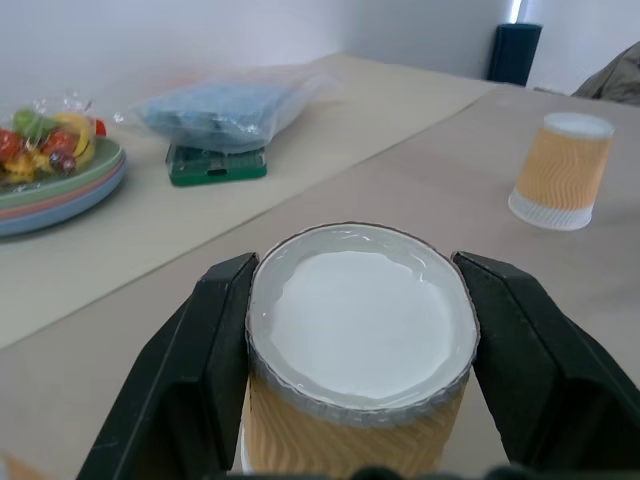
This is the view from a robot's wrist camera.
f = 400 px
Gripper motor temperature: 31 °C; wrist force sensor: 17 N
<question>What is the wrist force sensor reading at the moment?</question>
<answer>The wrist force sensor reads 17 N.</answer>
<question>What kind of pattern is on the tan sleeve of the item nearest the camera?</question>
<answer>Wavy ridged lines</answer>
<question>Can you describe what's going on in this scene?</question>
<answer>A dark two-jawed gripper is holding a white and tan paper cup above a beige surface, with a similar cup standing further back on the right. On the left are stacked colorful plates with a clear bag of toy-like fruits and vegetables, next to a green object with a plastic-wrapped blue bundle on top. A pale wall and a dark cylindrical object are in the background.</answer>
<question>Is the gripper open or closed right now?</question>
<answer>It is partly open, with its jaws closed around a paper cup.</answer>
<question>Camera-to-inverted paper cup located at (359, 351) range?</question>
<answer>From the look of it, the inverted paper cup located at (359, 351) is 8.0 cm from the camera.</answer>
